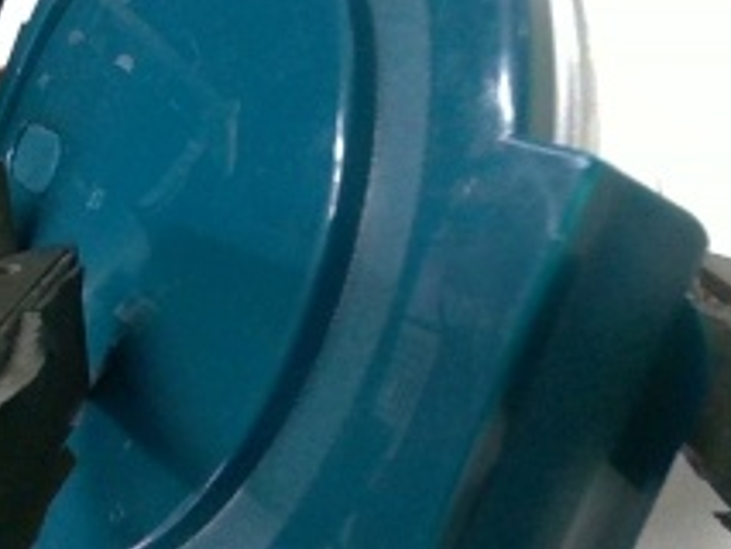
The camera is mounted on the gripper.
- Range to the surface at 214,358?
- 8.4 centimetres.
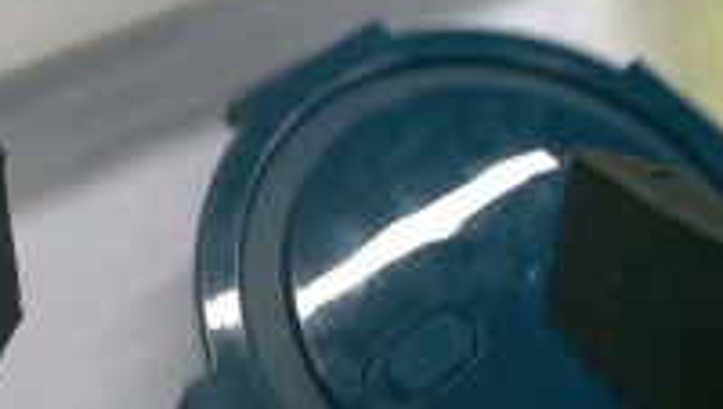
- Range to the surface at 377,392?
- 16.3 centimetres.
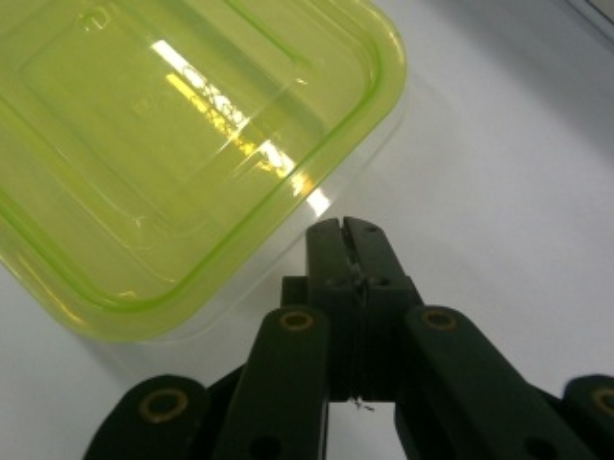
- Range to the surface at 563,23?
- 17.6 centimetres.
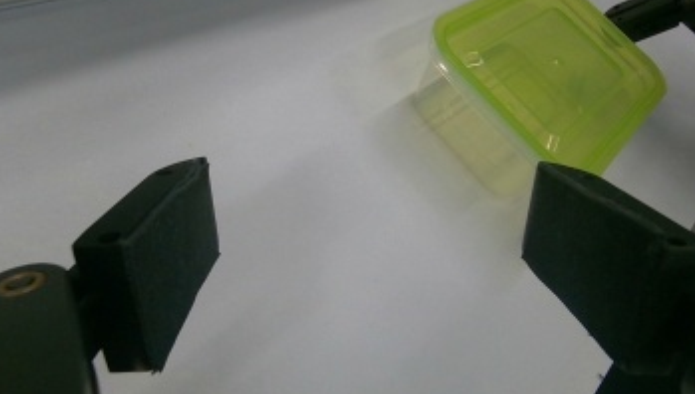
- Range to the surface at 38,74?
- 18.3 centimetres.
